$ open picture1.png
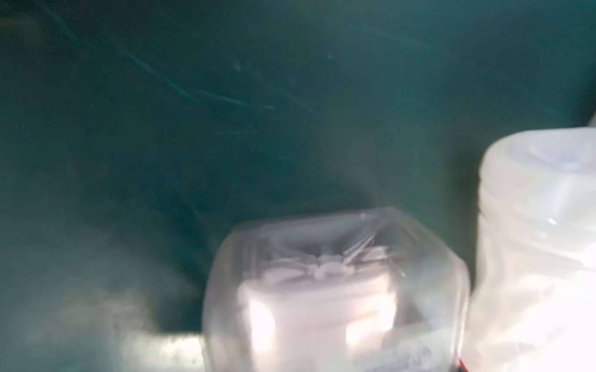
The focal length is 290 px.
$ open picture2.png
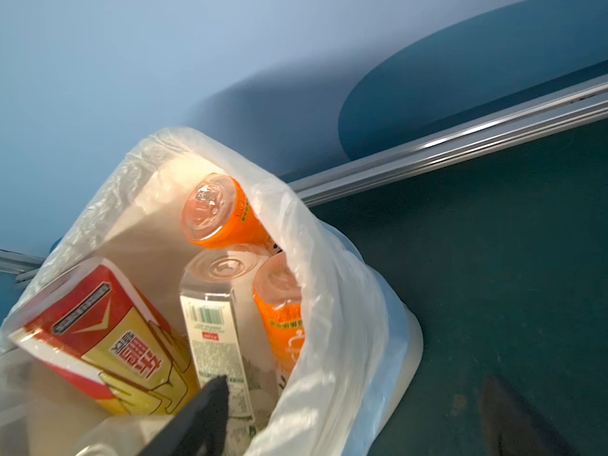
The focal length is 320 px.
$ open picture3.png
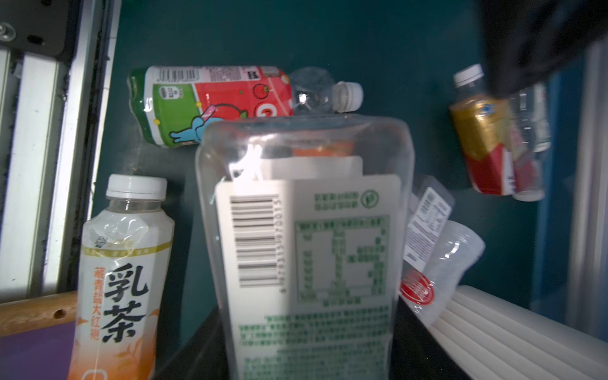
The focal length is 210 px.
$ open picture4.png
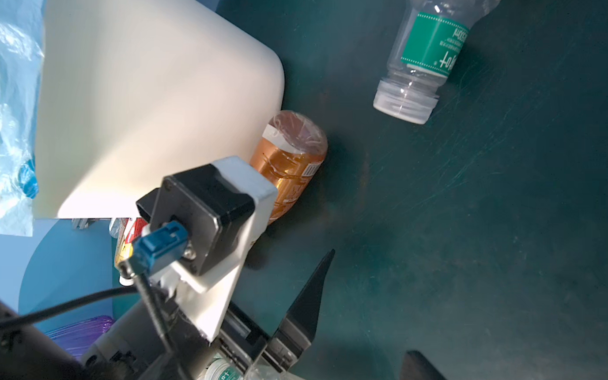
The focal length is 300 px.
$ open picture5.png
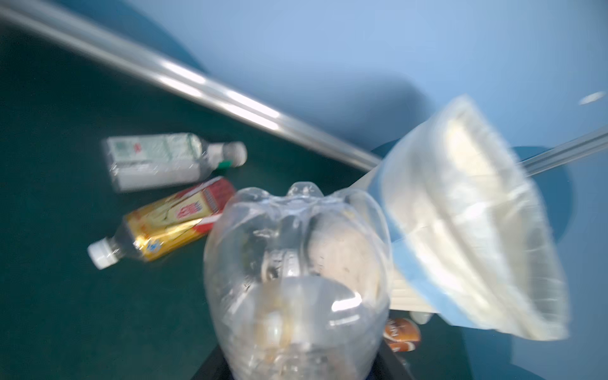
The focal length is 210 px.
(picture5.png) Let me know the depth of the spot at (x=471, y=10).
11.2 inches or so.

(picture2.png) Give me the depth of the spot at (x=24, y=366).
Estimated at 10.6 inches.

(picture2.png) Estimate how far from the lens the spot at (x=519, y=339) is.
It's about 12.8 inches away.

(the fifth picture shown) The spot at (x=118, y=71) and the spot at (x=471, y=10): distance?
It comes to 21.1 inches.

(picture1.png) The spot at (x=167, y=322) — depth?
I'd estimate 3.9 inches.

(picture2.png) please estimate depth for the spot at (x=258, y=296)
I'd say 8.0 inches.

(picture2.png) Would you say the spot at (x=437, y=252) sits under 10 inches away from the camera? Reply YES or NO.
NO

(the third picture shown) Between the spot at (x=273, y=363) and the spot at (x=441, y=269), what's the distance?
Around 11.6 inches.

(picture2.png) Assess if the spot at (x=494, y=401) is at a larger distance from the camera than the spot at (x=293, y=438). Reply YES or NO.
NO

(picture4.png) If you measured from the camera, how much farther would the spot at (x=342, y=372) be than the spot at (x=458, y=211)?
Roughly 1.8 inches farther from the camera.

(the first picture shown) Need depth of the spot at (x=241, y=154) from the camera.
Around 3.6 inches.

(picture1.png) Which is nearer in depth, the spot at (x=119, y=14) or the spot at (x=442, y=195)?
The spot at (x=119, y=14) is nearer.

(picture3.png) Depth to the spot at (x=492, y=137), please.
11.7 inches from the camera.

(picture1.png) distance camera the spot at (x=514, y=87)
Its depth is about 4.2 inches.

